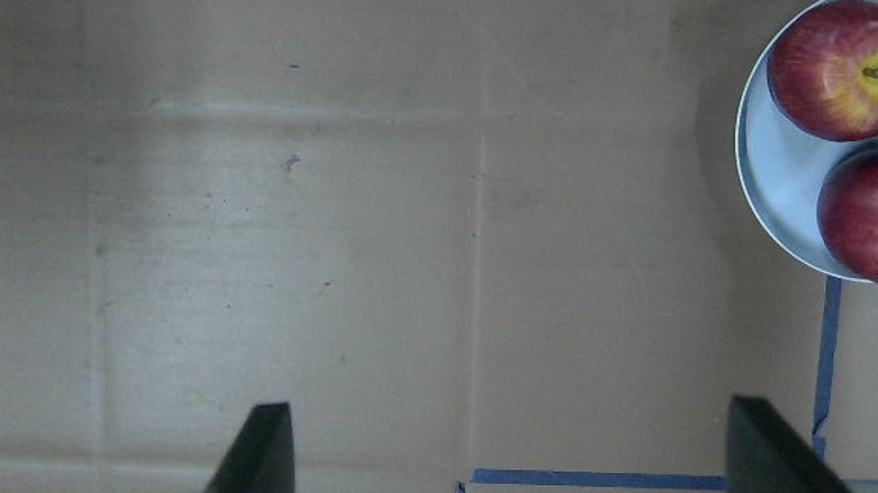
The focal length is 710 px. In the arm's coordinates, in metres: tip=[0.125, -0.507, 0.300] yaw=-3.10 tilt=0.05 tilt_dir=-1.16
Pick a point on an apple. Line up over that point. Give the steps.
Apple: pixel (846, 68)
Where the gripper would land: (482, 229)
Gap right in the image ≈ 0.194 m
Gap up in the image ≈ 0.095 m
Image right, in the arm's axes = (cos(yaw), sin(yaw)) = (cos(-3.10), sin(-3.10)) = (-0.999, -0.042)
Image up, in the arm's axes = (-sin(yaw), cos(yaw)) = (0.042, -0.999)
Move = gap right × image right + gap up × image up = 0.194 × (-0.999, -0.042) + 0.095 × (0.042, -0.999) = (-0.190, -0.103) m
Target = tip + move = (0.125, -0.507) + (-0.190, -0.103) = (-0.065, -0.610) m
Length of the move = √((-0.190)² + (-0.103)²) = 0.216 m
Lined up before moving (within 0.02 m)? 0.216 ≥ 0.02, so no
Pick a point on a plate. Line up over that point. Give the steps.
Plate: pixel (785, 163)
Where the gripper would land: (482, 229)
Gap right in the image ≈ 0.191 m
Gap up in the image ≈ 0.040 m
Image right, in the arm's axes = (cos(yaw), sin(yaw)) = (cos(-3.10), sin(-3.10)) = (-0.999, -0.042)
Image up, in the arm's axes = (-sin(yaw), cos(yaw)) = (0.042, -0.999)
Move = gap right × image right + gap up × image up = 0.191 × (-0.999, -0.042) + 0.040 × (0.042, -0.999) = (-0.189, -0.048) m
Target = tip + move = (0.125, -0.507) + (-0.189, -0.048) = (-0.064, -0.555) m
Length of the move = √((-0.189)² + (-0.048)²) = 0.195 m
Lined up before moving (within 0.02 m)? 0.195 ≥ 0.02, so no
